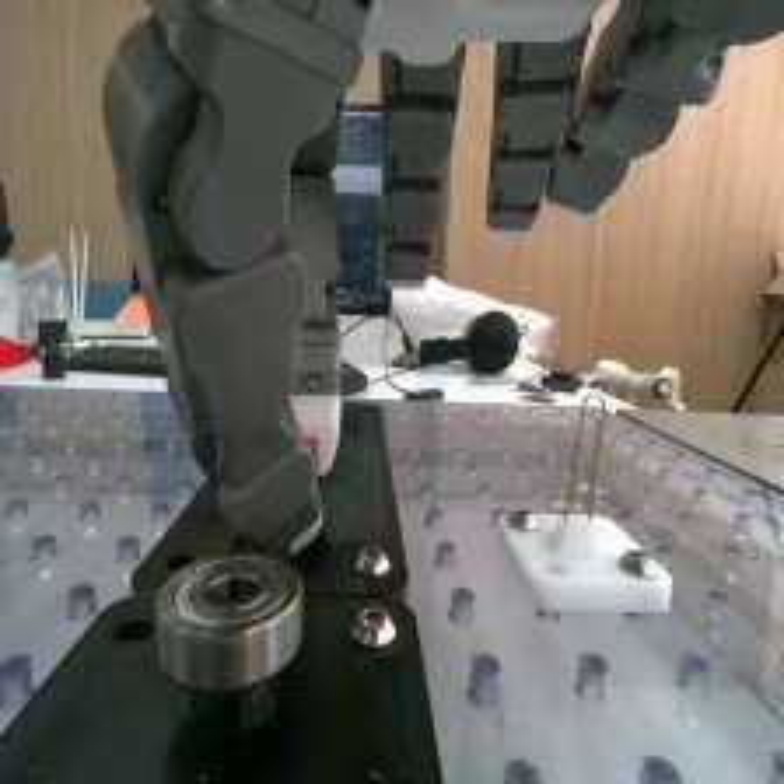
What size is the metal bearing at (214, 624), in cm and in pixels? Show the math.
Physical span ≈ 2.1 cm
Endpoints: (159, 624), (299, 624)
Span in the image = 299 - 159 = 140 px
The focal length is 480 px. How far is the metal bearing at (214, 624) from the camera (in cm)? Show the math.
Distance = focal length * physical span / span in the image = 480 * 2.1 / 140 = 7.2 cm
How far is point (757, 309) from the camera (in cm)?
269.6
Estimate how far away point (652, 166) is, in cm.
254.3
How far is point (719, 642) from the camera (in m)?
0.118
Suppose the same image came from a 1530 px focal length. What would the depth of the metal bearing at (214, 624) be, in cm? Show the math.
Distance = focal length * physical span / span in the image = 1530 * 2.1 / 140 = 22.9 cm
